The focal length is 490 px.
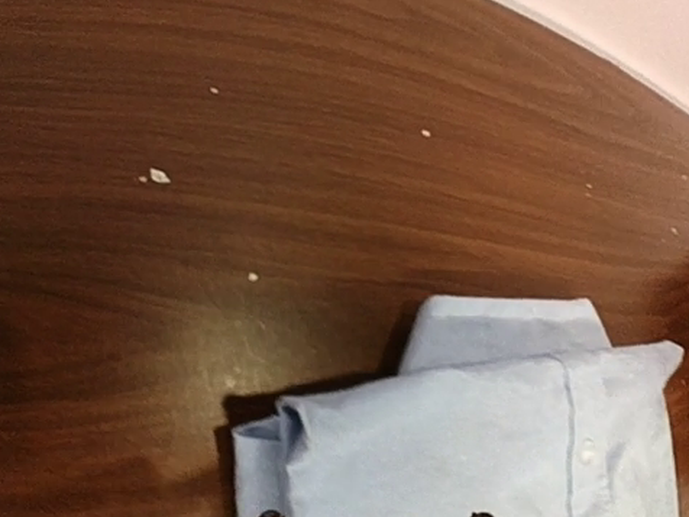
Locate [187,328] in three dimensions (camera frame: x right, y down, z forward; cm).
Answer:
(-5.8, 2.5, 17.3)

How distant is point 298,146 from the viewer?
0.213 meters

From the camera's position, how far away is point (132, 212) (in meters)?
0.173

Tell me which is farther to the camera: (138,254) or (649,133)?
(649,133)

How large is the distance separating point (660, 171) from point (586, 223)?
16.1cm

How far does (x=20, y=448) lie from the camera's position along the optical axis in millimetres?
135

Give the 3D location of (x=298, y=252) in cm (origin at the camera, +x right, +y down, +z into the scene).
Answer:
(-1.9, -0.2, 20.1)

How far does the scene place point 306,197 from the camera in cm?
20.8

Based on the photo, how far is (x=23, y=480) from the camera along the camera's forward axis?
0.132m

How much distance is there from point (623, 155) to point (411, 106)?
0.709ft

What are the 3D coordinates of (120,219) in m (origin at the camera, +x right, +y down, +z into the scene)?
(-0.084, -0.015, 0.171)

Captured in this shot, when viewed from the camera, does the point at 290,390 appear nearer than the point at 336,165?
Yes

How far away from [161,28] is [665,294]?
39.2cm

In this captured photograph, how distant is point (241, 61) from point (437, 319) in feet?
0.479

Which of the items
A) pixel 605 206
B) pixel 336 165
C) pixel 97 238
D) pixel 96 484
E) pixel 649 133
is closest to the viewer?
pixel 96 484

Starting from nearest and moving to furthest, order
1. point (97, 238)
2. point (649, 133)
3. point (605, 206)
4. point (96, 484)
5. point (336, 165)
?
point (96, 484)
point (97, 238)
point (336, 165)
point (605, 206)
point (649, 133)

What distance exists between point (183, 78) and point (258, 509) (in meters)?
0.176

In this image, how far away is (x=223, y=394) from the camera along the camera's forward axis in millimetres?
173

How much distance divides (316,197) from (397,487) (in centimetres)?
12.3

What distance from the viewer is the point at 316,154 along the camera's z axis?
0.706 ft

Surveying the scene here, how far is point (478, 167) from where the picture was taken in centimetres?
26.1

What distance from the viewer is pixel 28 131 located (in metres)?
0.160

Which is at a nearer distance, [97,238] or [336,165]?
[97,238]
